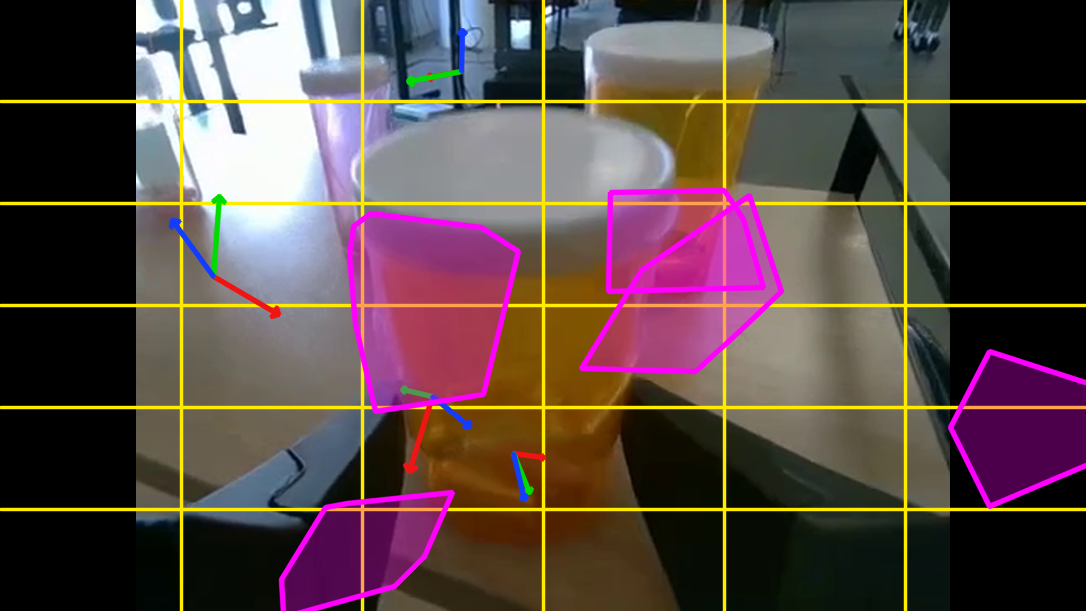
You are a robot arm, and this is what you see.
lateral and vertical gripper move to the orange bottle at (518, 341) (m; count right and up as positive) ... [-0.004, +0.025]
